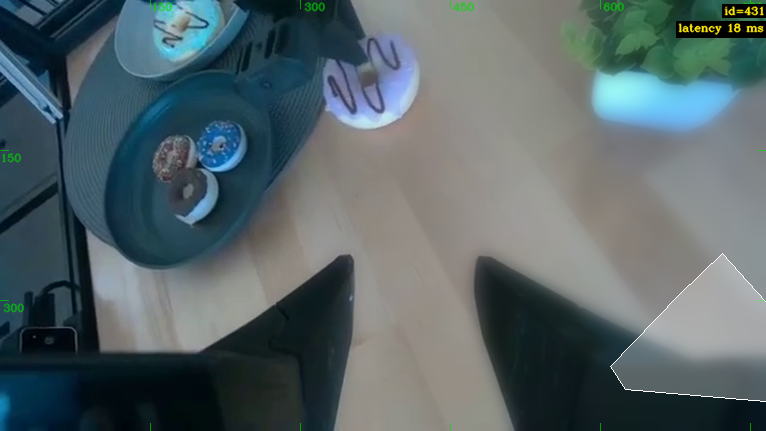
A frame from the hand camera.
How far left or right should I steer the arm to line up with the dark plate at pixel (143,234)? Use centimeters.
left 23.6 cm
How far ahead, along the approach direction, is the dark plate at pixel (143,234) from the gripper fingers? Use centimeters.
23.7 cm
